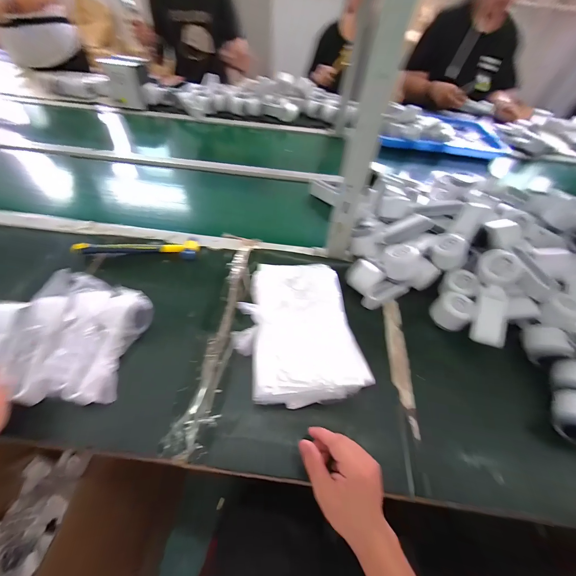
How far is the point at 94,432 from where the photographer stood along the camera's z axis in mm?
455

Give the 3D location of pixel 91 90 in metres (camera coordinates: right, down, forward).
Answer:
(-0.800, -0.803, 1.070)

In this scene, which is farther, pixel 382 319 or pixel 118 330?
pixel 382 319

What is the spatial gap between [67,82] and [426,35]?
1629 mm

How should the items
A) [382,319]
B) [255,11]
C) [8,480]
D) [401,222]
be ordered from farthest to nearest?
[255,11], [8,480], [401,222], [382,319]

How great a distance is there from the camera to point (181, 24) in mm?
1238

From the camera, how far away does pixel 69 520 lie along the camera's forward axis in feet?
1.409

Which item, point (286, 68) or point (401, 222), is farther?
point (286, 68)

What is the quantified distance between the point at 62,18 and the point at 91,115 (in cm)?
39.1

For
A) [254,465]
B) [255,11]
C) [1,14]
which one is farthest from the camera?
[255,11]

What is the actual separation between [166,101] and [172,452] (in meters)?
1.283

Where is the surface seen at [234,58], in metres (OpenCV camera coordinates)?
(-0.220, -0.937, 1.074)

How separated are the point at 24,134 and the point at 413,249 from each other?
190.1 centimetres

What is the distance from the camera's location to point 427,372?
0.481 metres

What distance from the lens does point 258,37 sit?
179.5 cm

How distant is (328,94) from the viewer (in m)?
1.129

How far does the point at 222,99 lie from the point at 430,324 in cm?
110.7

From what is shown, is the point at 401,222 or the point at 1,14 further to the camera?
the point at 1,14

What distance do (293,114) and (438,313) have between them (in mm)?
980

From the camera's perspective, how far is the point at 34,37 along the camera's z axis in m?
1.218

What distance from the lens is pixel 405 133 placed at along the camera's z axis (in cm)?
94.9

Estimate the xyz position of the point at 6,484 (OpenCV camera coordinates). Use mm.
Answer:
(-751, 524, 703)

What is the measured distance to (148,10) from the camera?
121.5 cm
